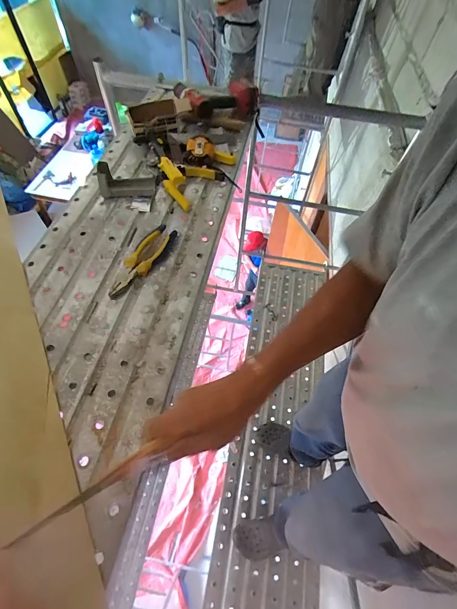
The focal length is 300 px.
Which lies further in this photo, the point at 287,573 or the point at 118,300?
the point at 287,573

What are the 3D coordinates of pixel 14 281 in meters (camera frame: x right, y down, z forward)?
(-0.419, -0.045, 0.593)

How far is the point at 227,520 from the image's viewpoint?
108.6 centimetres

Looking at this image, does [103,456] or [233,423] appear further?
[103,456]

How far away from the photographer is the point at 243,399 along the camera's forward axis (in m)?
0.37

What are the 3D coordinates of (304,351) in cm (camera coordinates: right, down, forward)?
(10.1, 6.2, 39.8)

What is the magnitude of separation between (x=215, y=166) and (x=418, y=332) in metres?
0.72

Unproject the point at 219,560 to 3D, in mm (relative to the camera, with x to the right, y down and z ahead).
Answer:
(-30, 871, 1028)

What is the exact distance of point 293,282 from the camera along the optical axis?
164.4 cm

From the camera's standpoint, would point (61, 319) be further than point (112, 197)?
No

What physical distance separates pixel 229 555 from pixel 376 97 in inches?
92.78

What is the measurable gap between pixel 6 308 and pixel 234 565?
1.07 m

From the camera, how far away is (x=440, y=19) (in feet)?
4.26

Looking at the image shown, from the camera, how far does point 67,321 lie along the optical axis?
56.9 centimetres

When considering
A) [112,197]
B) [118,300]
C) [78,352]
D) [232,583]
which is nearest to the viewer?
[78,352]

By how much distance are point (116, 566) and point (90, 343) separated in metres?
0.33

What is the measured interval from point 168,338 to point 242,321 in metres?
1.92

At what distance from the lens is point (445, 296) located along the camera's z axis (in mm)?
217

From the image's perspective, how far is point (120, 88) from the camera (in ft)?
3.87

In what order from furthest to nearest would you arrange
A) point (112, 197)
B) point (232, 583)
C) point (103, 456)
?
point (232, 583) → point (112, 197) → point (103, 456)

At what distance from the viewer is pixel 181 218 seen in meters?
0.72

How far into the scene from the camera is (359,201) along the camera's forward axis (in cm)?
167.8

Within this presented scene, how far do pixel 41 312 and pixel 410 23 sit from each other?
2208mm
